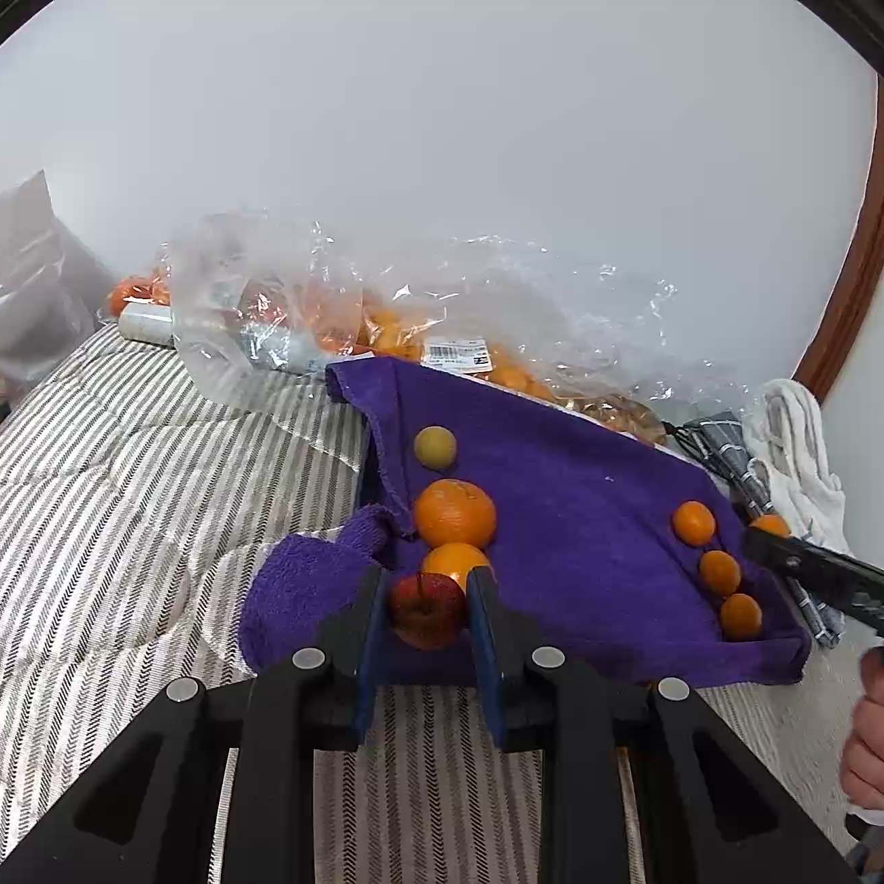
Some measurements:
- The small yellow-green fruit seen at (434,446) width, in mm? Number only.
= 26
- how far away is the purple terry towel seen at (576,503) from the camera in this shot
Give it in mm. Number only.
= 286
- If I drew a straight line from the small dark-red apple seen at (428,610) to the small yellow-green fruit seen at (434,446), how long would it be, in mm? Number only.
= 151
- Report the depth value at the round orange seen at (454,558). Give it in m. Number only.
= 0.171
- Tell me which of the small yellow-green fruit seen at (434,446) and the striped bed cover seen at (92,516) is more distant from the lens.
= small yellow-green fruit
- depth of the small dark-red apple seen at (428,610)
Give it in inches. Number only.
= 4.1
